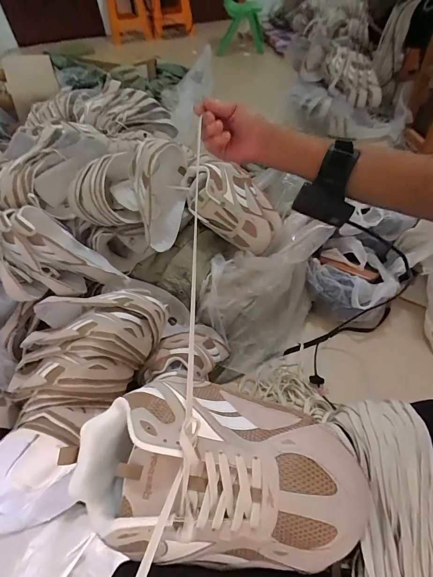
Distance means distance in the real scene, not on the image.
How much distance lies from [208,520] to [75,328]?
0.440m

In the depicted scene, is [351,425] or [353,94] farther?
[353,94]

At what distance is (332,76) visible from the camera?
1.633 metres

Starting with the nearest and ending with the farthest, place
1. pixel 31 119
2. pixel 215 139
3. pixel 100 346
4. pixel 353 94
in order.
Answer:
pixel 215 139
pixel 100 346
pixel 31 119
pixel 353 94

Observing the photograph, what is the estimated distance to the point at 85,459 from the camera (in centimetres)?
31.5

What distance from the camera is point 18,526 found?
604 mm

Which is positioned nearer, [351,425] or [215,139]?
[351,425]

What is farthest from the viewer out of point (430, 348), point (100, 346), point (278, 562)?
point (430, 348)

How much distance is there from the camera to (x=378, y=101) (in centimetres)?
165.9

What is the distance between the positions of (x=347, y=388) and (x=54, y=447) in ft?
2.265

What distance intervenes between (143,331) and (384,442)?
45.0cm

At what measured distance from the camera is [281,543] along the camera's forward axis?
27.1 cm

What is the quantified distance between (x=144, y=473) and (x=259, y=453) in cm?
10.8

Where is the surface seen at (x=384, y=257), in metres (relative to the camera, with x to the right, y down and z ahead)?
(0.483, -0.089, 0.930)

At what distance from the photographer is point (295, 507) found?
267mm

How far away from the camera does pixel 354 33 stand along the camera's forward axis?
87.21 inches

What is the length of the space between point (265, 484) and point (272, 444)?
33 mm

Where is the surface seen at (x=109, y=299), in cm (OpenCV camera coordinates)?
(-21.2, 2.1, 64.1)

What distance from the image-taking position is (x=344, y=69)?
1.603 meters

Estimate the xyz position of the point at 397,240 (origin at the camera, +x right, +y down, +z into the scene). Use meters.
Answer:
(0.500, -0.133, 0.892)

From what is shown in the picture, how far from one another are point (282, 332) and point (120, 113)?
923mm

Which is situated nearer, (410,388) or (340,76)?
(410,388)

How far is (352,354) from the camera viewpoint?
830 millimetres
